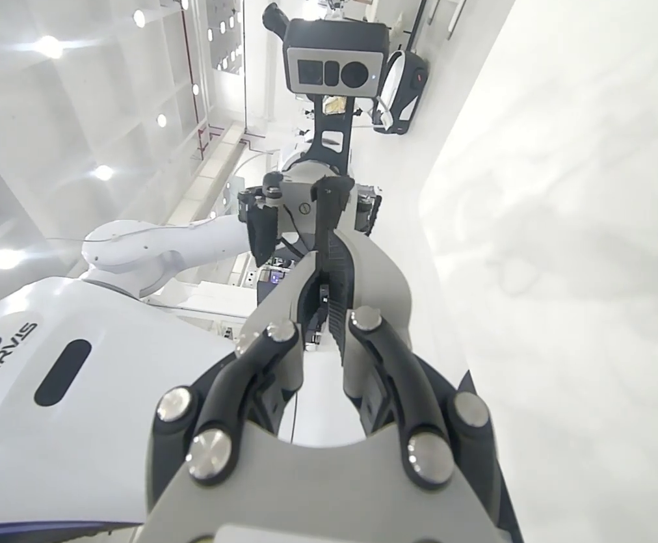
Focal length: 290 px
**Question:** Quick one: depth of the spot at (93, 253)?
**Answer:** 18.5 inches.

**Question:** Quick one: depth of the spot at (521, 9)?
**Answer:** 14.9 inches.

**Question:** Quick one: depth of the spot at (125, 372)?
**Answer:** 14.0 inches.

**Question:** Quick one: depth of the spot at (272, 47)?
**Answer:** 221.1 inches.

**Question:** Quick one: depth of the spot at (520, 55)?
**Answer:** 14.5 inches.

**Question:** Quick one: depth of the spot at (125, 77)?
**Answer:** 168.3 inches.

